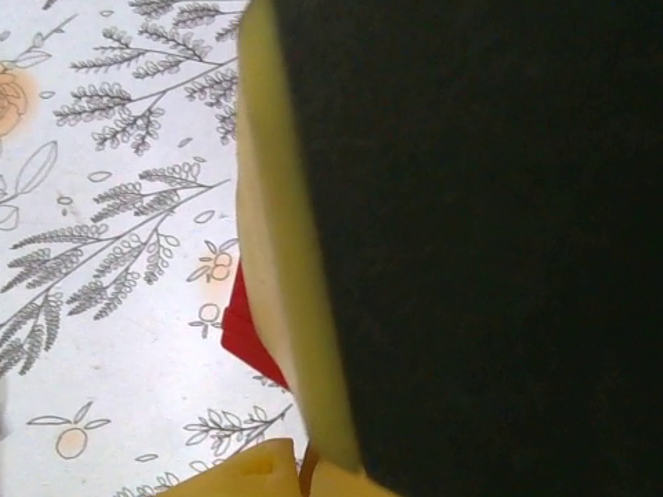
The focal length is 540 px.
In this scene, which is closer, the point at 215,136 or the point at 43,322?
the point at 43,322

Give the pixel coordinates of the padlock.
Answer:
(250,333)

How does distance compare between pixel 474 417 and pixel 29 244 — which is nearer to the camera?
pixel 474 417

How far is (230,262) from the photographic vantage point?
0.533 ft

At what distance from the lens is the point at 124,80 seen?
18.0 cm

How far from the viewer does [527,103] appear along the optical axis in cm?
3.4

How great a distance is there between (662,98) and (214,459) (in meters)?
0.141

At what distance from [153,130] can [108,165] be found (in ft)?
0.062

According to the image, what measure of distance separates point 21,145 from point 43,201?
0.073 feet

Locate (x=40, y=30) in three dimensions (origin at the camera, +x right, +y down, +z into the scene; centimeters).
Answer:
(-10.2, -7.7, 18.4)

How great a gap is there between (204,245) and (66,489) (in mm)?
78

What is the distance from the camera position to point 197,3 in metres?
0.193

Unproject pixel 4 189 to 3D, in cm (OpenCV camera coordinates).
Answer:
(-10.4, -1.9, 16.4)

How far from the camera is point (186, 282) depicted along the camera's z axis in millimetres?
159

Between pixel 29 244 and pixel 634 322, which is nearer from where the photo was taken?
pixel 634 322

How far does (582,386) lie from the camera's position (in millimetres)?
31

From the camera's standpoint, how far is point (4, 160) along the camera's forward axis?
16.7 centimetres

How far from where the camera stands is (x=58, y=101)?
6.92 inches
